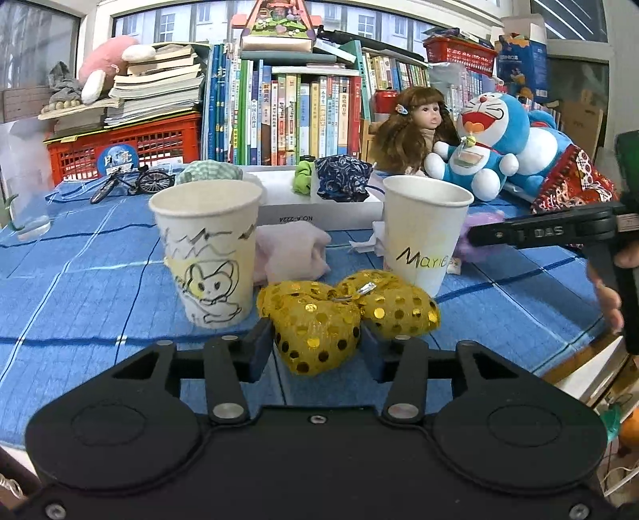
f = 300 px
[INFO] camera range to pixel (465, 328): 0.203 metres
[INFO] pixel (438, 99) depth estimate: 0.553 metres
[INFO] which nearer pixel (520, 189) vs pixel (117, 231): pixel (117, 231)
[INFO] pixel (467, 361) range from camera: 0.078 metres
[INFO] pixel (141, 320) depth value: 0.191 metres
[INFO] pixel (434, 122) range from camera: 0.567 metres
